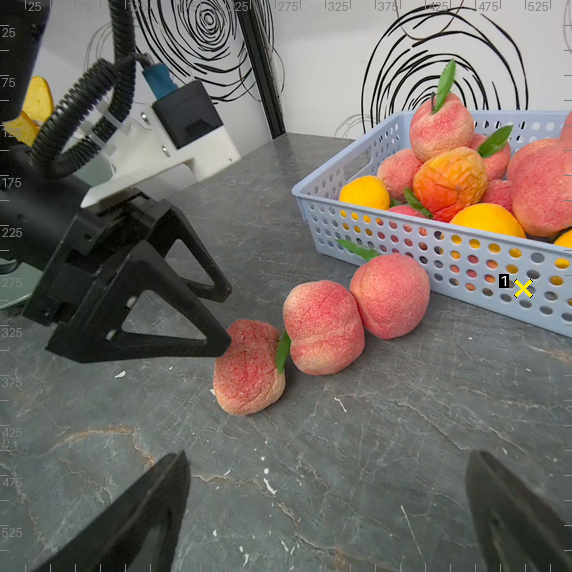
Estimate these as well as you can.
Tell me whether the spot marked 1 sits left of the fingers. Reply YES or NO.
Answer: NO
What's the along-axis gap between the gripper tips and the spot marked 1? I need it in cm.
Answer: 16.4 cm
